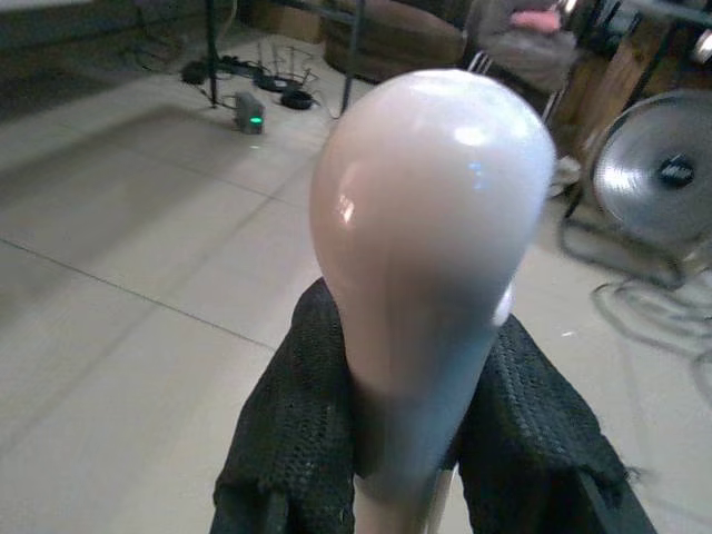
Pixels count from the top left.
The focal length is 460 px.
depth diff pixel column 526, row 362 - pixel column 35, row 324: -76 centimetres
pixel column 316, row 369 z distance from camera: 6 centimetres
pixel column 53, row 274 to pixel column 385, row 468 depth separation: 84 centimetres
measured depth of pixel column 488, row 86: 6 centimetres
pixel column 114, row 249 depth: 99 centimetres
